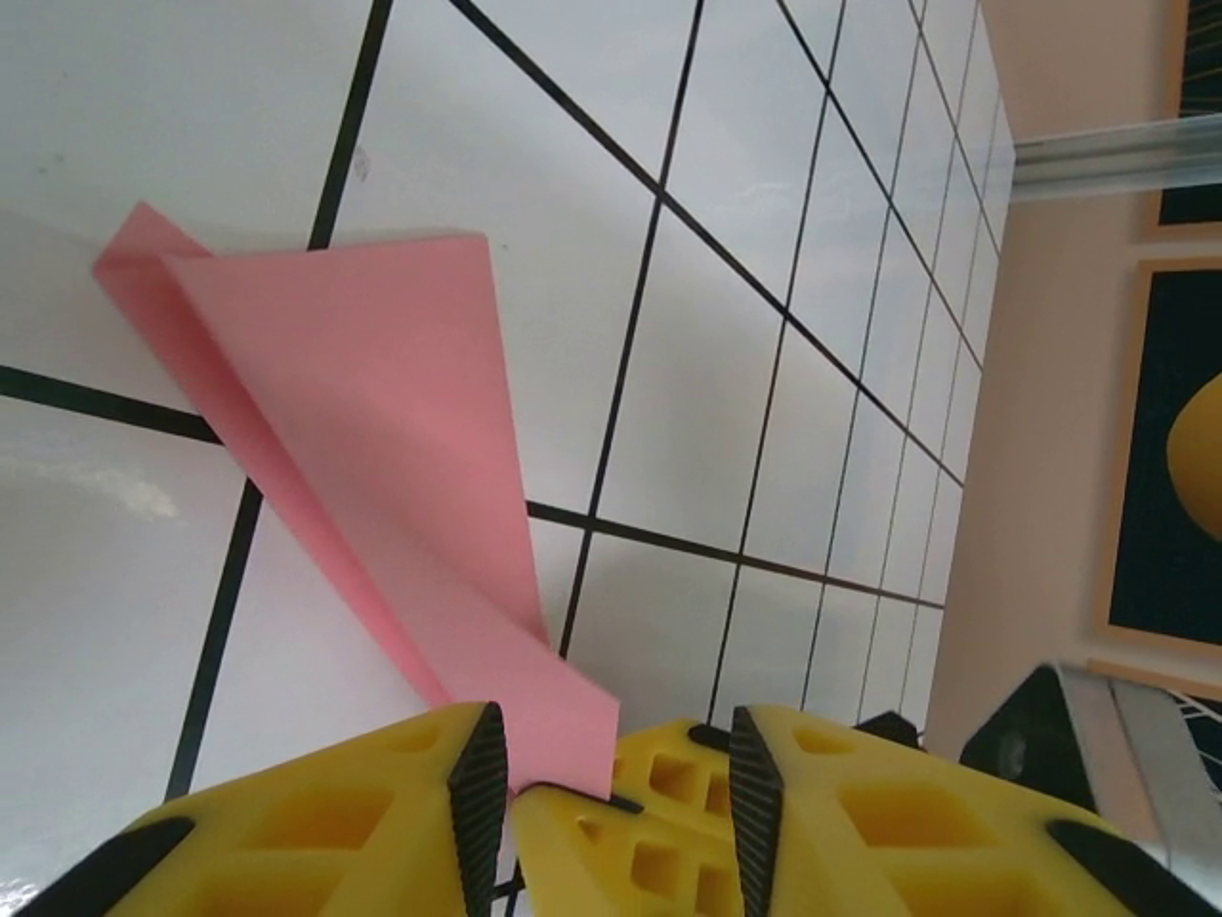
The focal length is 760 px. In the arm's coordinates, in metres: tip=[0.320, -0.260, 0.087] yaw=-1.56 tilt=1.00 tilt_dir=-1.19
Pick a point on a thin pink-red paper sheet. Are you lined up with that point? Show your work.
Thin pink-red paper sheet: at (346, 367)
Spot straight below the gripper: (267, 612)
Gap right in the picture ~ 0.019 m
Gap up in the picture ~ 0.044 m
Picture right, in the arm's axes = (cos(yaw), sin(yaw)) = (cos(-1.56), sin(-1.56)) = (0.011, -1.000)
Picture up, in the arm's axes = (-sin(yaw), cos(yaw)) = (1.000, 0.011)
Move = gap right * picture right + gap up * picture up = 0.019 * (0.011, -1.000) + 0.044 * (1.000, 0.011) = (0.044, -0.019) m
Goal = tip + move = (0.320, -0.260) + (0.044, -0.019) = (0.364, -0.279) m
Distance to move = sqrt(0.044**2 + (-0.019)**2) = 0.048 m
Lined up (within 0.02 m)? 0.048 >= 0.02, so no
